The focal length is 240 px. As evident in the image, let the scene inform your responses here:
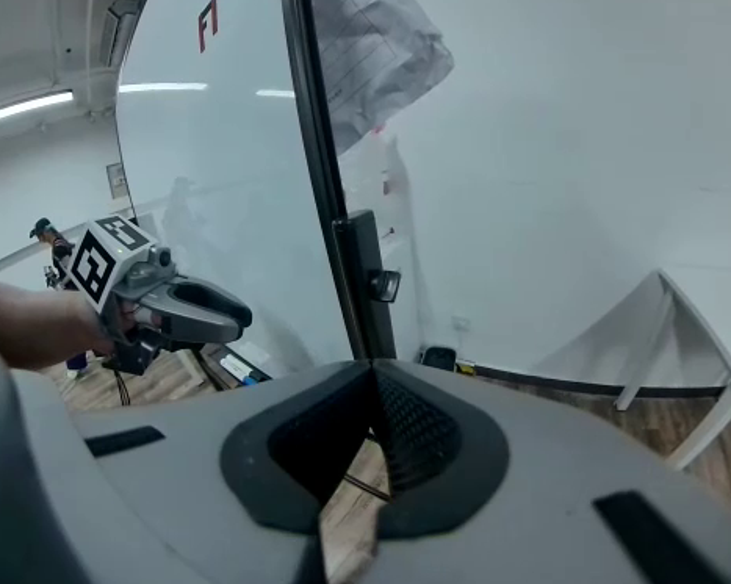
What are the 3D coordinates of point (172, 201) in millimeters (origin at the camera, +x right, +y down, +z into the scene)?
(-391, -166, 374)

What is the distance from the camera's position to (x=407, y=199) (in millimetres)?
1026

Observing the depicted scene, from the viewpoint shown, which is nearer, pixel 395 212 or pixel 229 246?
pixel 229 246

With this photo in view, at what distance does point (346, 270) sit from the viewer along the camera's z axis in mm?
176

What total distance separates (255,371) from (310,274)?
361 millimetres

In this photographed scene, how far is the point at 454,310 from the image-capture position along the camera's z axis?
1.208 m

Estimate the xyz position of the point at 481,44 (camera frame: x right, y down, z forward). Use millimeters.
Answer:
(449, -911, 535)

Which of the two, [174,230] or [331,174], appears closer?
[331,174]

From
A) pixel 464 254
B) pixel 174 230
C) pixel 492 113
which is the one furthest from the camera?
pixel 464 254

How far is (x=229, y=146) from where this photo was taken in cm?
20.5

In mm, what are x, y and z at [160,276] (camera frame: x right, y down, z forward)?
(-224, -8, 213)

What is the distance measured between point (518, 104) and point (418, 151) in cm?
45.1

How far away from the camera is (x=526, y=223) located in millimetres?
822

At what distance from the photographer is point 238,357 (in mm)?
526

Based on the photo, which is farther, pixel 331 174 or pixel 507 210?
pixel 507 210

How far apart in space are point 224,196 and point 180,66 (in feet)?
0.714

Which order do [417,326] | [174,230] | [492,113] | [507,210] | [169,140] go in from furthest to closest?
[417,326]
[507,210]
[492,113]
[174,230]
[169,140]

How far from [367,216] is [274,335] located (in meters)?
0.261

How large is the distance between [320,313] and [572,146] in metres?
1.026

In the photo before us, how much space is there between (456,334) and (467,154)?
3.040 ft

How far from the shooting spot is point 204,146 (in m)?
0.231

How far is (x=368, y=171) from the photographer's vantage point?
35.13 inches

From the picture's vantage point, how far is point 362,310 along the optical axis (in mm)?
191
